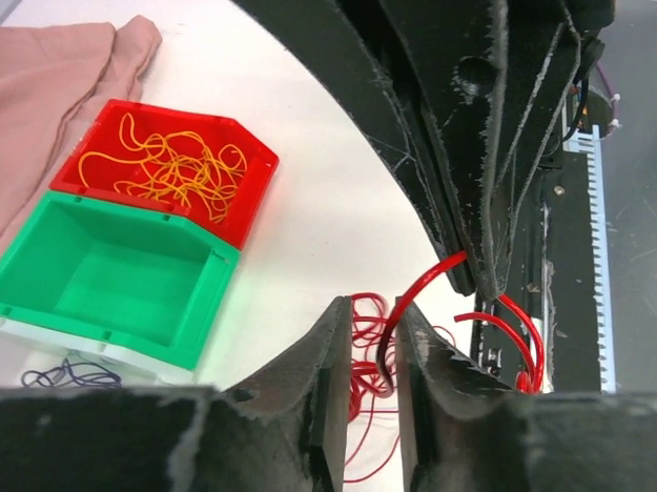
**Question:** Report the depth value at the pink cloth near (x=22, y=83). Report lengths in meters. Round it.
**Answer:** ~0.55 m

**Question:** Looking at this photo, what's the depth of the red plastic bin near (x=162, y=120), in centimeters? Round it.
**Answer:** ~47 cm

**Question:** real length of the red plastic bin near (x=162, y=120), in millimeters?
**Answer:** ~183 mm

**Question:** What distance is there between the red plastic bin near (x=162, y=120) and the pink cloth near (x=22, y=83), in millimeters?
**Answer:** ~233 mm

